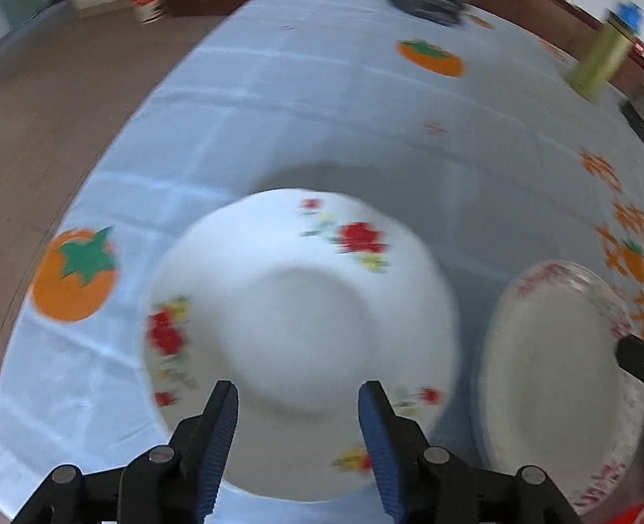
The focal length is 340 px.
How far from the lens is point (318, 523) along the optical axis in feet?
0.502

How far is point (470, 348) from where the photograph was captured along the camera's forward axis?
207 mm

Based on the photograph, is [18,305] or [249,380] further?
[18,305]

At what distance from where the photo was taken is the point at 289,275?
217 millimetres

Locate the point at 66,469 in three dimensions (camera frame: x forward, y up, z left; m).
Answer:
(0.055, -0.051, 0.064)

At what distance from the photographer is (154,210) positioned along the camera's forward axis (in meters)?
0.235

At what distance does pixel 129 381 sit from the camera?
0.592 feet

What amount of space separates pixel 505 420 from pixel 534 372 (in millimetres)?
43

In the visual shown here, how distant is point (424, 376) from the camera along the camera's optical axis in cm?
17.5

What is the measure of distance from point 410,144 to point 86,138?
178.1 centimetres

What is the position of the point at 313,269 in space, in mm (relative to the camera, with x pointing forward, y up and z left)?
(219, -5, 5)

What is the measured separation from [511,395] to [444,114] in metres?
0.267

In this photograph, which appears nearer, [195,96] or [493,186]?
[493,186]

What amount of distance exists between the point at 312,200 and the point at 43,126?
7.360 ft

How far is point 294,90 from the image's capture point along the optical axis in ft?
1.002

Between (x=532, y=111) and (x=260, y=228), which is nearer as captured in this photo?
(x=260, y=228)

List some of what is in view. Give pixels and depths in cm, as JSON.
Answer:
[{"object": "pink-rim plate", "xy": [557, 380], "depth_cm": 19.5}]

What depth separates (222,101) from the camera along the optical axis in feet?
0.963
